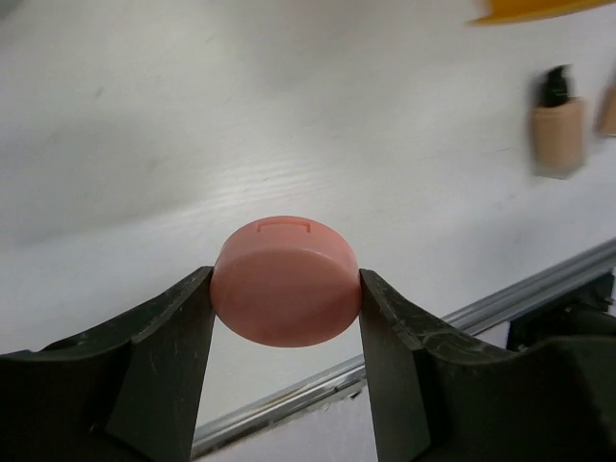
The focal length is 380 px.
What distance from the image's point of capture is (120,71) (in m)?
0.20

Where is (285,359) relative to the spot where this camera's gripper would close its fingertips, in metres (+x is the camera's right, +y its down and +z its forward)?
(-0.007, 0.086, 0.163)

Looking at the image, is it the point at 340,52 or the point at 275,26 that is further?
the point at 340,52

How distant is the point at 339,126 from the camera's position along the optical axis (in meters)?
0.27

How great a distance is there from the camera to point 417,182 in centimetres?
31.7

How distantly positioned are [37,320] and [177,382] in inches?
6.77

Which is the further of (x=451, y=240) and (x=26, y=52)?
(x=451, y=240)

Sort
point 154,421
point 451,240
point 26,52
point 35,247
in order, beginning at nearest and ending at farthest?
point 154,421, point 26,52, point 35,247, point 451,240

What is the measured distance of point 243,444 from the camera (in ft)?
1.05

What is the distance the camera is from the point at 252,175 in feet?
0.83

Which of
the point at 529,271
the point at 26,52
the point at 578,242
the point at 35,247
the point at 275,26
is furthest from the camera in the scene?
the point at 578,242

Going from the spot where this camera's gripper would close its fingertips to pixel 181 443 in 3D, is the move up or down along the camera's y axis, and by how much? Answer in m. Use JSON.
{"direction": "down", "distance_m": 0.041}

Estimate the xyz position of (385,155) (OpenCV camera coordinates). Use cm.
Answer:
(6.6, -6.2, 29.5)

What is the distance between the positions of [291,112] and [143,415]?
0.691 feet

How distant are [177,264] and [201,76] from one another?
0.12 meters

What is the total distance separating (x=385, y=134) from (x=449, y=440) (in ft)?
0.84

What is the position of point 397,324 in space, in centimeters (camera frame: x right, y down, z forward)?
(2.3, 2.1, 8.9)

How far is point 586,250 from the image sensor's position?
47.5cm

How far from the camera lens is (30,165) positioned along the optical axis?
0.20m

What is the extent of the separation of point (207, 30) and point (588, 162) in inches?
16.86

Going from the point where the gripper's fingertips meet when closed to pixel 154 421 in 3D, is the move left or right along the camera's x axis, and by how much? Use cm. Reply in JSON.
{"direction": "left", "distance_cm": 2.8}

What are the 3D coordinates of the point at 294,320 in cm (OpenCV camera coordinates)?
(-0.2, 3.1, 13.6)

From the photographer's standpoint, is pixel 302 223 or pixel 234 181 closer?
pixel 302 223

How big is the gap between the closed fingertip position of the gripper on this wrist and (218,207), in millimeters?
116

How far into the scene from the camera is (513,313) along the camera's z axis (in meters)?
0.43

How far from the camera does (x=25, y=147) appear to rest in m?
0.19

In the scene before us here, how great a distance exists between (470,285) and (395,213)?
0.14 m
